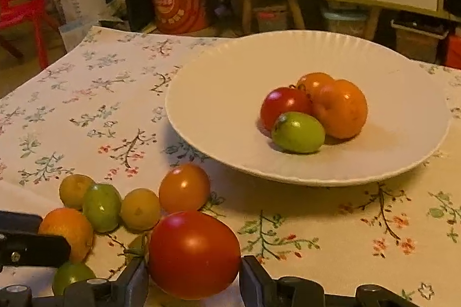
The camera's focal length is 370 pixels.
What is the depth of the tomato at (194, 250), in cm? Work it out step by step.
Physical size: about 3.4 cm
Opposite edges: (175, 297), (210, 215)
Size in pixels = sqrt((210 - 175)^2 + (297 - 215)^2) = 89 px
Distance from the camera = focal length * physical size / size in pixels = 370 * 3.4 / 89 = 14.1 cm
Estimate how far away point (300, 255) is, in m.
0.19
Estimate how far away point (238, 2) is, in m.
1.22
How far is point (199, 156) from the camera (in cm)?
27.4
